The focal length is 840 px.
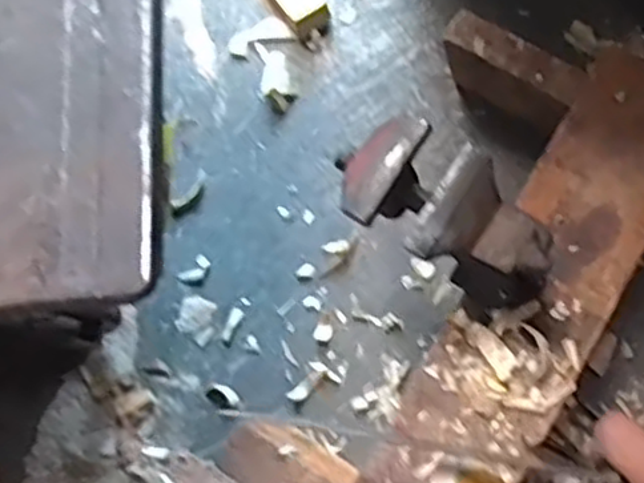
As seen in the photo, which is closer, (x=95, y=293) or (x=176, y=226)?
(x=95, y=293)

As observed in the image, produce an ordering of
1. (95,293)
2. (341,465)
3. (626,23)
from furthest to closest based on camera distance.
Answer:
(626,23), (341,465), (95,293)

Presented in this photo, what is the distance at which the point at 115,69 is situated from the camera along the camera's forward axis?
397mm

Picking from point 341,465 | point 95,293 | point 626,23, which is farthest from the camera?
point 626,23

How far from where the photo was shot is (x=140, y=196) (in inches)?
15.10

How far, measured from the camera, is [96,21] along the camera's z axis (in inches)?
15.88

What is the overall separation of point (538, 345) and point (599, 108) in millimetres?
146

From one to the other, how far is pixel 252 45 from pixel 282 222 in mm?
138

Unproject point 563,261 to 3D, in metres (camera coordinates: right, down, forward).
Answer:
(0.138, 0.012, 0.464)

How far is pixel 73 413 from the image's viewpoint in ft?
2.033

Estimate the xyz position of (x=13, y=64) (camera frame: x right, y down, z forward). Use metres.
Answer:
(-0.132, -0.079, 0.407)

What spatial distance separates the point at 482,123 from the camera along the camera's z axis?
23.84 inches

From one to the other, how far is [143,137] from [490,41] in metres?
0.247

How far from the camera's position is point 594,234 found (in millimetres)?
463

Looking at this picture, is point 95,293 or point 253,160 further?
point 253,160

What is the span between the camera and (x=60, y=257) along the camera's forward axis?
384 millimetres

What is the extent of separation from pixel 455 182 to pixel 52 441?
360mm

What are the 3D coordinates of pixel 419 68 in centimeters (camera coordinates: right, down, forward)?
(7.4, -13.0, 62.4)

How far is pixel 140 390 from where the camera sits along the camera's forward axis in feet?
2.019

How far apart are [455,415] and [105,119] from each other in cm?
23.4

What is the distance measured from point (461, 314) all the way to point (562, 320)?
0.058 meters

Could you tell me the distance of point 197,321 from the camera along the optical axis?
0.618 metres
